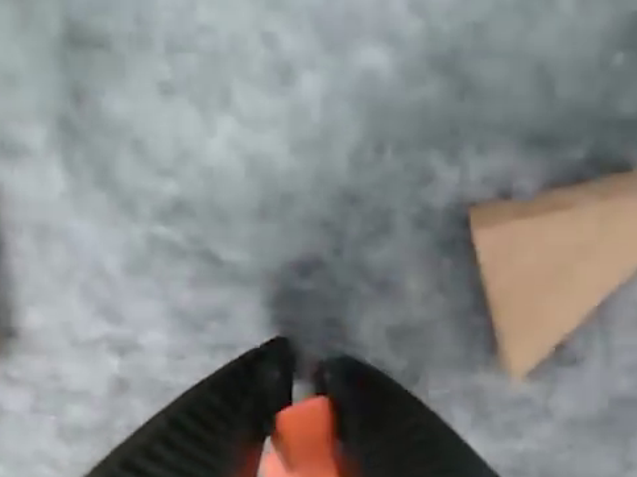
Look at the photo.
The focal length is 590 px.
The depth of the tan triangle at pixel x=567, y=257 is 93mm.
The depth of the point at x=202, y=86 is 92mm.
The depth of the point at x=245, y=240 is 105mm.
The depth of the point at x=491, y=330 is 110mm.
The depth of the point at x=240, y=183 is 100mm.
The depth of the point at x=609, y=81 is 85mm.
